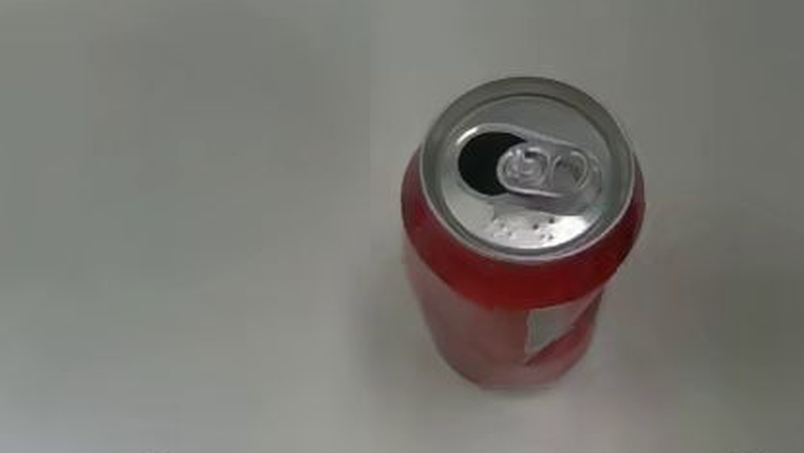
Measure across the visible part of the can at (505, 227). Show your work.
Actual size ≈ 6.1 cm
Edge pixels: (403, 181), (612, 275)
Apparent size = √((612 - 403)² + (275 - 181)²) = 229 px
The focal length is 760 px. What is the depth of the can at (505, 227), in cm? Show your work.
Depth = focal length · actual size / apparent size = 760 · 6.1 / 229 = 20.2 cm
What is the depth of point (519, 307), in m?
0.195
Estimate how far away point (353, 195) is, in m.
0.328
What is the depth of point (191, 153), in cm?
33.9
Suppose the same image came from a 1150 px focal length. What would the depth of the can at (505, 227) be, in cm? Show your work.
Depth = focal length · actual size / apparent size = 1150 · 6.1 / 229 = 30.6 cm
